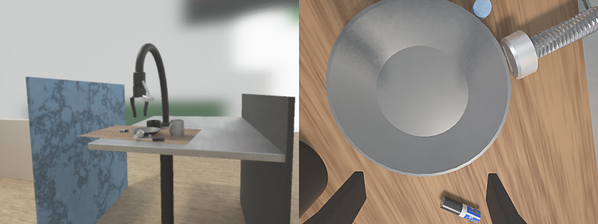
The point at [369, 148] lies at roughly 179mm from the camera.
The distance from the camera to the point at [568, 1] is 160mm.
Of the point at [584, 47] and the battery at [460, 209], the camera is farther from the battery at [460, 209].
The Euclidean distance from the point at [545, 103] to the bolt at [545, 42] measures 69mm.
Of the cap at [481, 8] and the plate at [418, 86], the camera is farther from the plate.
